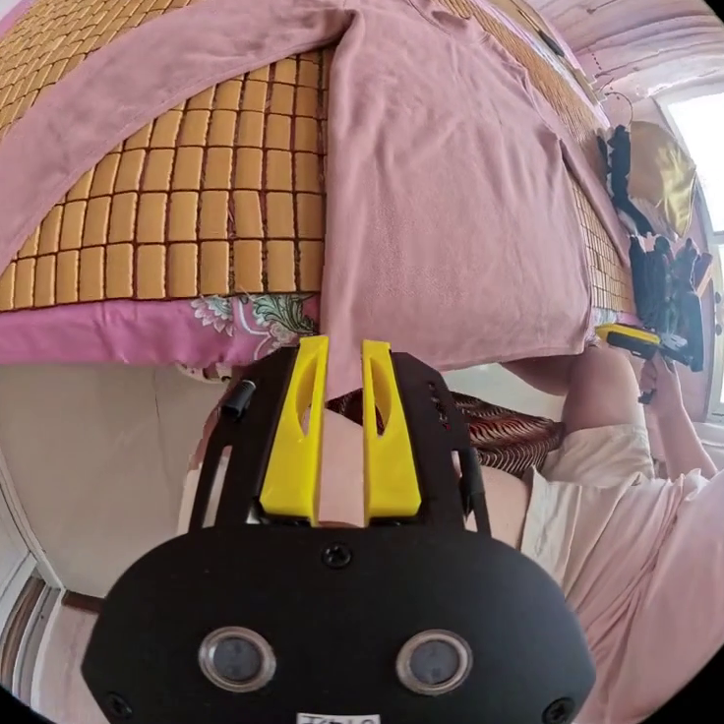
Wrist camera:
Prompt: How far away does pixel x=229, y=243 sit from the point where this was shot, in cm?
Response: 19.8cm from the camera.

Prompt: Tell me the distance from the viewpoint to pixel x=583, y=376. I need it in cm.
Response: Approximately 54.7cm.

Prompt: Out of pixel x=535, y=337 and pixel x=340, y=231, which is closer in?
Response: Pixel x=340, y=231 is closer to the camera.

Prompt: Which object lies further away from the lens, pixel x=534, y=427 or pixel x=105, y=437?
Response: Pixel x=105, y=437.

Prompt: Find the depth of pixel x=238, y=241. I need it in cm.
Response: Pixel x=238, y=241 sits about 19.9cm away.

